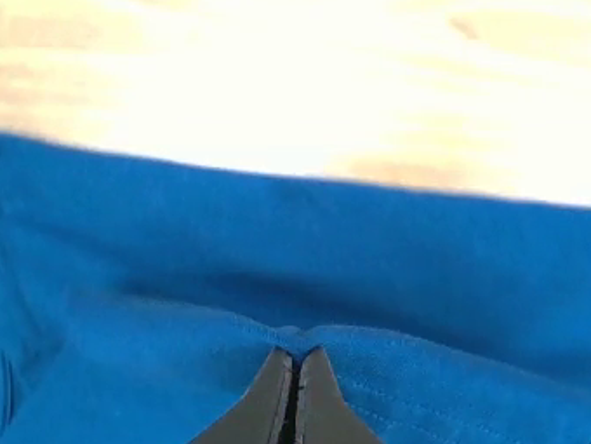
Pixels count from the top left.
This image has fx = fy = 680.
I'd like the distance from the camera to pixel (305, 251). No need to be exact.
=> It's roughly 10 inches from the lens.
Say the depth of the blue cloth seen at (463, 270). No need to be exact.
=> 10 inches.
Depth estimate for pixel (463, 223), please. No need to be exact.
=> 10 inches or so.
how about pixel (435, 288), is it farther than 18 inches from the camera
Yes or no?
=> no
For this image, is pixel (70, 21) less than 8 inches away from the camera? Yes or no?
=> no
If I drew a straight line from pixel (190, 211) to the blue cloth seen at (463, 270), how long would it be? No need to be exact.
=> Best guess: 4 inches.
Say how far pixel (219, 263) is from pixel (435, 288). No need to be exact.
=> It comes to 3 inches.
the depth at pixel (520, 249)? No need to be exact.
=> 10 inches, roughly.
